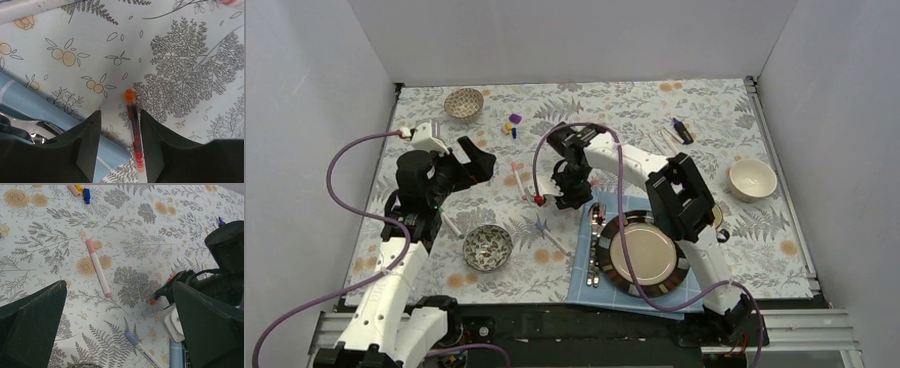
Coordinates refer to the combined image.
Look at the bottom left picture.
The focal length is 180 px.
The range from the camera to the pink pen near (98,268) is 0.364 m.
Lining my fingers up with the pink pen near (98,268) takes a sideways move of 0.046 m to the left.
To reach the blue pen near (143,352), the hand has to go right.
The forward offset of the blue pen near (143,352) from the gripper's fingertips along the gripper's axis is 0.012 m.
